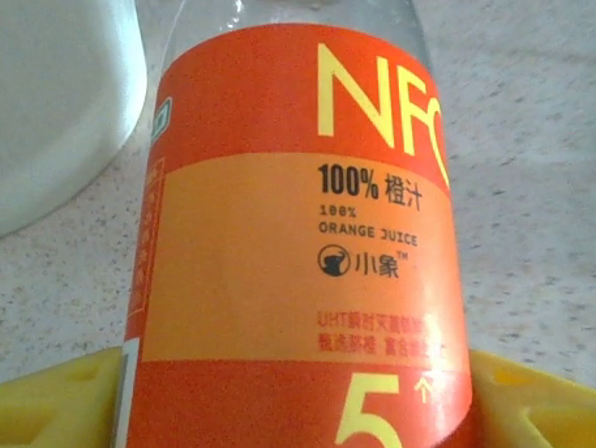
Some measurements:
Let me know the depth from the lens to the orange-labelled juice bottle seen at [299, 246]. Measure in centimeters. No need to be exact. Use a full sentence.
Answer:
Measured from the camera, the orange-labelled juice bottle seen at [299, 246] is 7 cm away.
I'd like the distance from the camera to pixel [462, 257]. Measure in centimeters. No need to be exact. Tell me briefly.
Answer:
The camera sees pixel [462, 257] at a depth of 26 cm.
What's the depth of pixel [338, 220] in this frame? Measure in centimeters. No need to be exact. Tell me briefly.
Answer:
The camera sees pixel [338, 220] at a depth of 7 cm.
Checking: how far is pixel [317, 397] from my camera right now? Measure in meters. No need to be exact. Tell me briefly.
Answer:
The camera sees pixel [317, 397] at a depth of 0.07 m.
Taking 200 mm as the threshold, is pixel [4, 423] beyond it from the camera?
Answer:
No.
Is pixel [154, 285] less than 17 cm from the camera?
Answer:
Yes.
